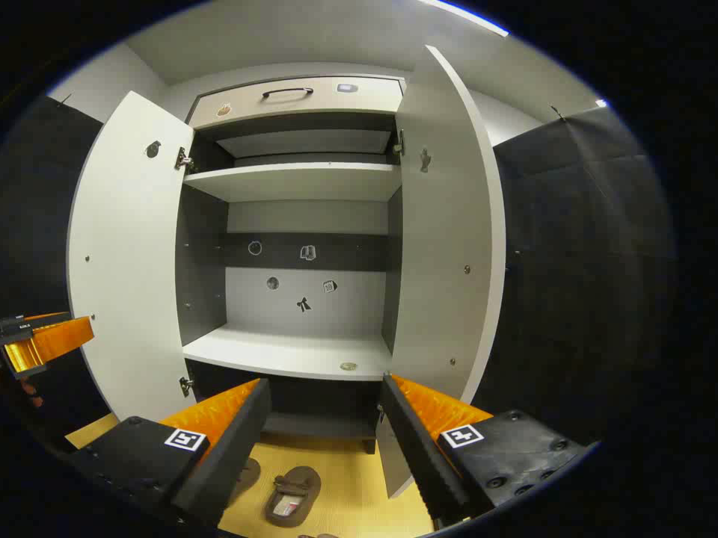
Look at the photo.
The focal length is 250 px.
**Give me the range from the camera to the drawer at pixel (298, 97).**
~392 millimetres.

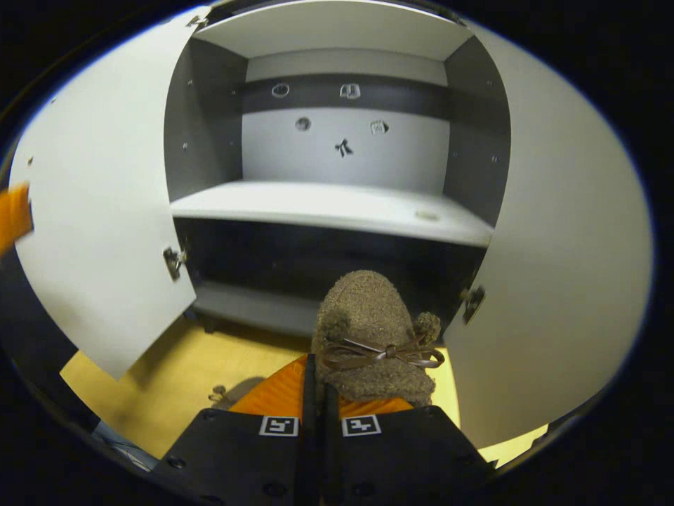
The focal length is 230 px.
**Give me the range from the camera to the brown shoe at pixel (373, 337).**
~124 millimetres.

